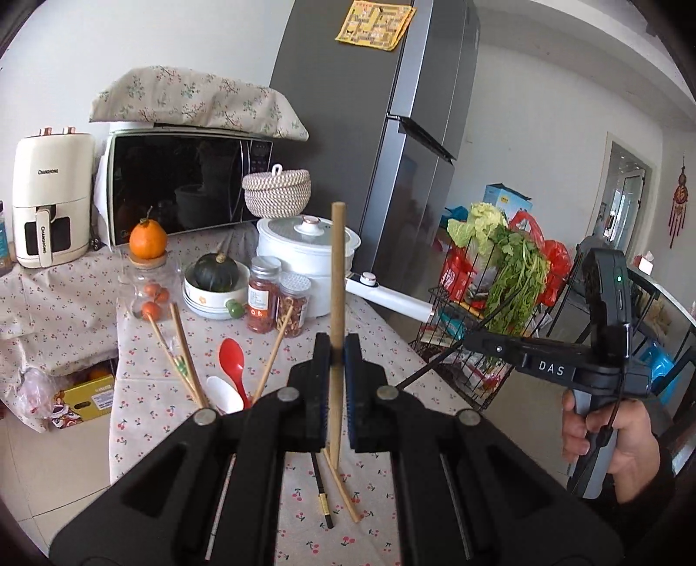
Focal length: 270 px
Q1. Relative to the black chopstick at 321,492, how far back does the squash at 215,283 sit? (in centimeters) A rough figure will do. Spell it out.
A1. twenty-four centimetres

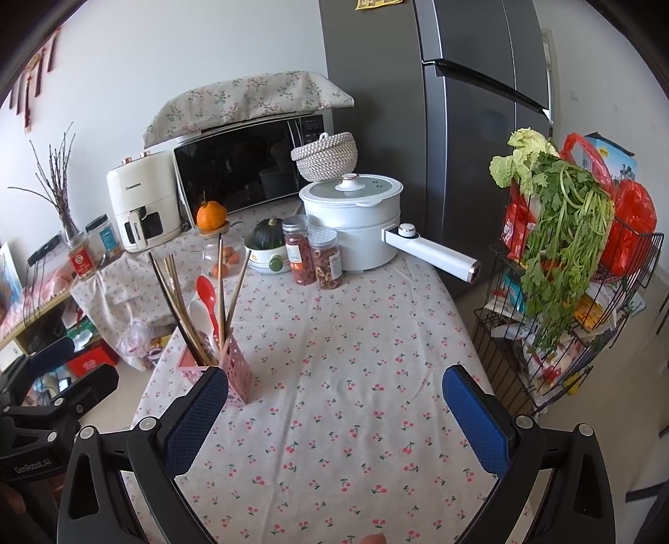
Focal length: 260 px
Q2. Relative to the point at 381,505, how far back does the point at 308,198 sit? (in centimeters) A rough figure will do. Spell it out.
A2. twenty-nine centimetres

